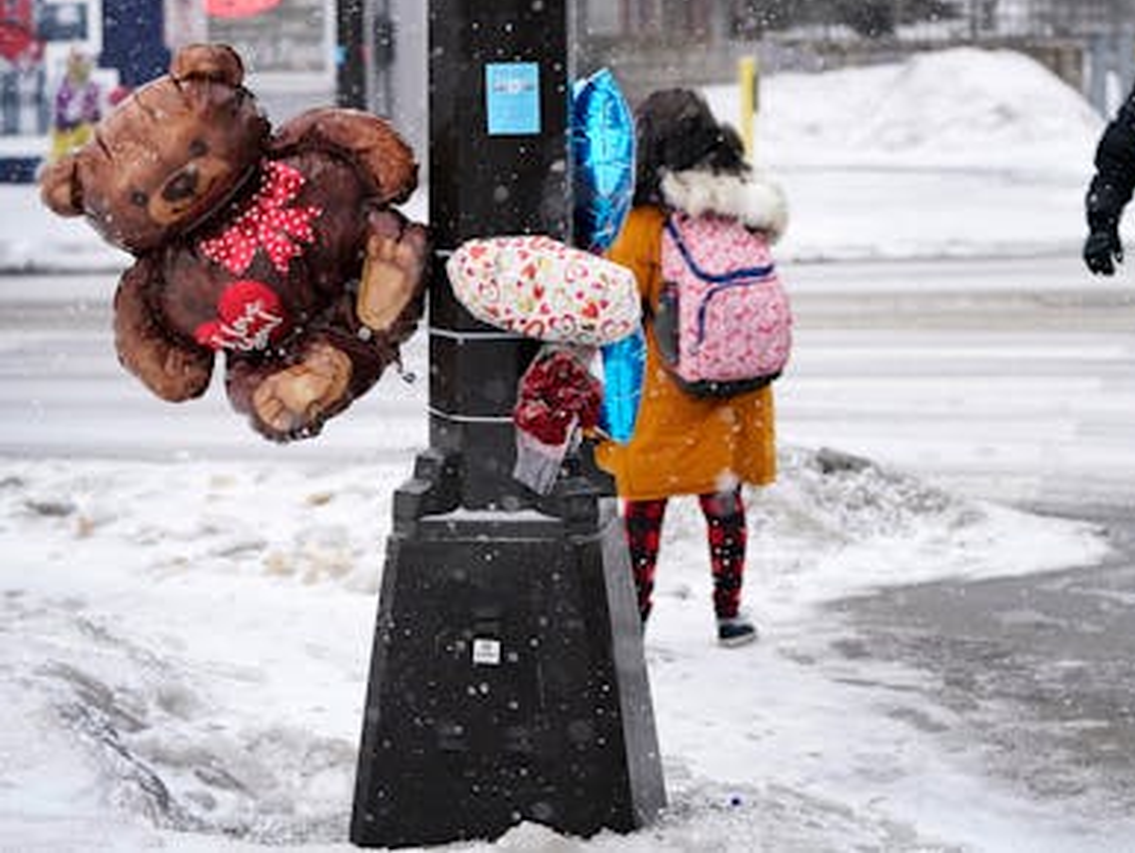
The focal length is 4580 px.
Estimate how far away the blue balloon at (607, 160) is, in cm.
944.5
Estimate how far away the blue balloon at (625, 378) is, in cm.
1011.7
